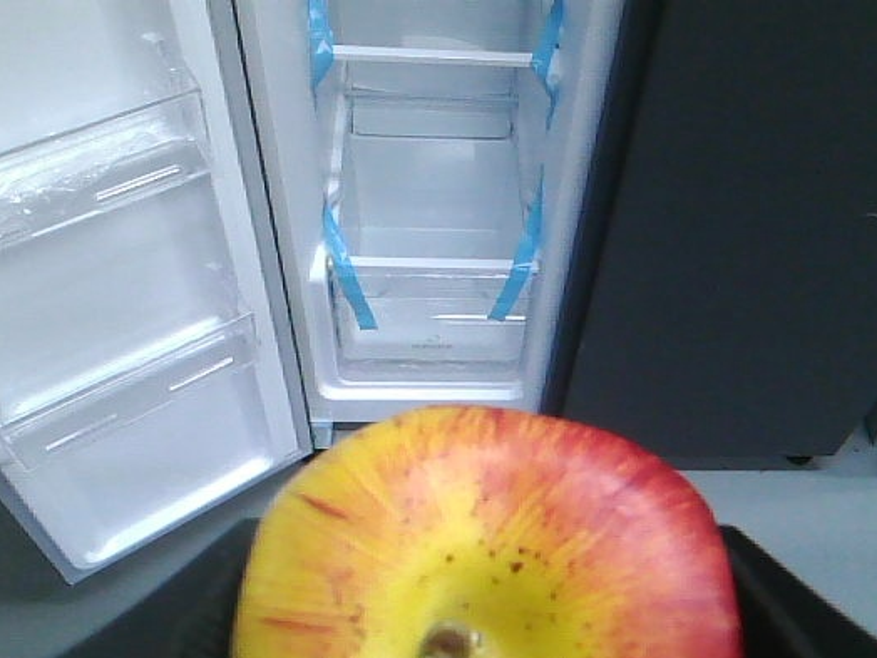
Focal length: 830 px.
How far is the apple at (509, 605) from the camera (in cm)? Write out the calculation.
True span ~ 5.1 cm
Edges: (238, 605), (735, 605)
Span in pixels = 735 - 238 = 497 px
Distance from the camera = focal length * true span / span in pixels = 830 * 5.1 / 497 = 8.5 cm
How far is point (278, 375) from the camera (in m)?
1.10
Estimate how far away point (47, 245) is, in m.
0.78
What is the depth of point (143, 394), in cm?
89.7
